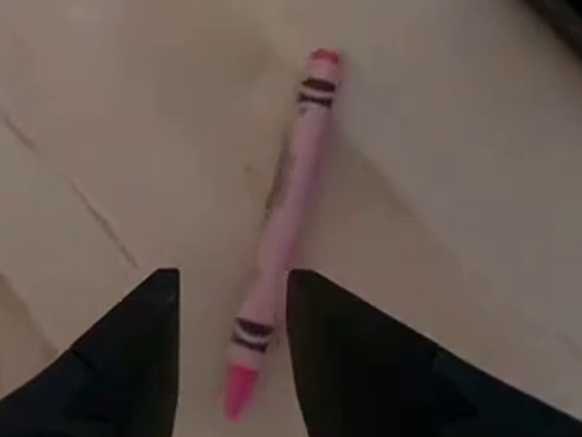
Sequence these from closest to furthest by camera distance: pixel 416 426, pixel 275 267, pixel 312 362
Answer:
pixel 416 426, pixel 312 362, pixel 275 267

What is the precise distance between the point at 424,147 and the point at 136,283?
80mm

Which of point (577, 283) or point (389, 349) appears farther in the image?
point (577, 283)

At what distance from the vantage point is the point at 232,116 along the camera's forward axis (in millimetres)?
161

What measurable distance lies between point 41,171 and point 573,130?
0.440 feet

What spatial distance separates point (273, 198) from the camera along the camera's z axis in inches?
6.30

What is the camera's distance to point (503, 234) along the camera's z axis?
161mm

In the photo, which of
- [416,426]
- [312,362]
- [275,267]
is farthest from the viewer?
[275,267]

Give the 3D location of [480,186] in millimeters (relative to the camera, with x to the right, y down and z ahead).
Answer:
(45, -8, 162)

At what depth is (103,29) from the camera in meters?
0.162

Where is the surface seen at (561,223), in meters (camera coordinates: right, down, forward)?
(0.064, 0.001, 0.162)

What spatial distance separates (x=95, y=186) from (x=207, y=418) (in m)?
0.065

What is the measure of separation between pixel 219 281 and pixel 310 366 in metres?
0.065

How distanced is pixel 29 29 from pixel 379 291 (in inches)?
4.54

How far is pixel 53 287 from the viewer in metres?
0.155

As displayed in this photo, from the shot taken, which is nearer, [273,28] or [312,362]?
[312,362]

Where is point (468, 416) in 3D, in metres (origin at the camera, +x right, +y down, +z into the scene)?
(0.016, 0.019, 0.064)

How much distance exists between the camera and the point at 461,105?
164 mm

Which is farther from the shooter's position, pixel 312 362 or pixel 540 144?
pixel 540 144

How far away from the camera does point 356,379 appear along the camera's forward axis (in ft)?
0.258

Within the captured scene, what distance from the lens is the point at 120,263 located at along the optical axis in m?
0.156

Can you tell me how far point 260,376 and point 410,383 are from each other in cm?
9.0

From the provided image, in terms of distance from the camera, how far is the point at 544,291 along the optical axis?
0.526 ft
